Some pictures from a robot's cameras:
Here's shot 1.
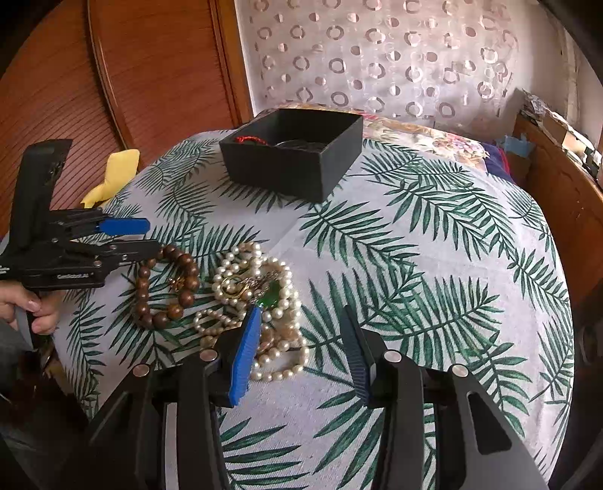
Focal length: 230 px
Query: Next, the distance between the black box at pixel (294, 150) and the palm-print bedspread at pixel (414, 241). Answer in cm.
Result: 13.1
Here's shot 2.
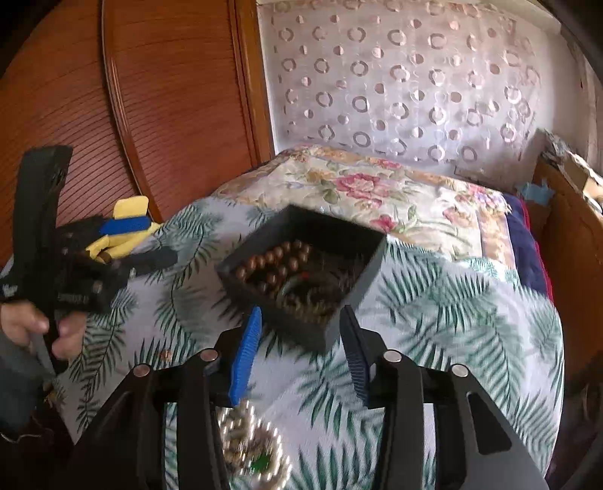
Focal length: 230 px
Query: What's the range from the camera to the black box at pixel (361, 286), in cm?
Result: 20.1
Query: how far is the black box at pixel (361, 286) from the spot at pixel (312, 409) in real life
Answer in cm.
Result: 11.6
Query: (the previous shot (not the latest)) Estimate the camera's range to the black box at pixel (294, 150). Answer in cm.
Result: 19.0
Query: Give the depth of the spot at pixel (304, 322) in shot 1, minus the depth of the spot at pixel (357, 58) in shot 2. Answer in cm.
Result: -114.9
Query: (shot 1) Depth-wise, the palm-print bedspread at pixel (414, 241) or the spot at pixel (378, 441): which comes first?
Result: spot at pixel (378, 441)
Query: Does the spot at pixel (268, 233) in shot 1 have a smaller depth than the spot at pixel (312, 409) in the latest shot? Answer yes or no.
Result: no
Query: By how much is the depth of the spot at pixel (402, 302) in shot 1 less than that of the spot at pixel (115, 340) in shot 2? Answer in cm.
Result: 6.2
